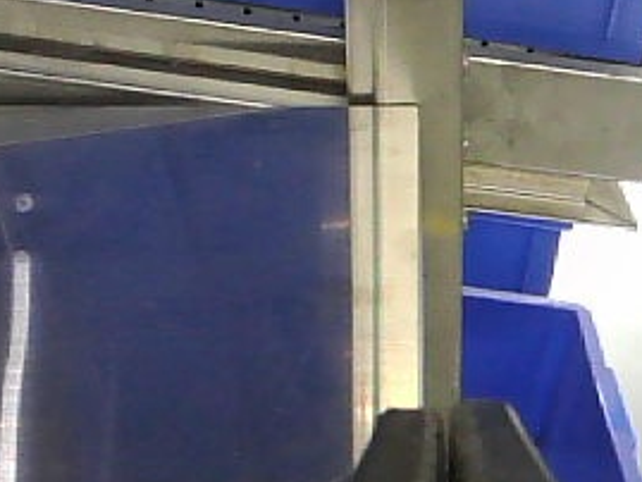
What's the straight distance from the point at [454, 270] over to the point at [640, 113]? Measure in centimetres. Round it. 16 centimetres
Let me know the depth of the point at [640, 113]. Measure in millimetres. 700 millimetres
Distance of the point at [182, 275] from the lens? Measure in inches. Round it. 19 inches
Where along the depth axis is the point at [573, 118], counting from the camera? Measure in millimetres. 706 millimetres
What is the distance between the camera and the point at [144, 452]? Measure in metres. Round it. 0.38 metres
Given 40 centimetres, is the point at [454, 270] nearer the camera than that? no
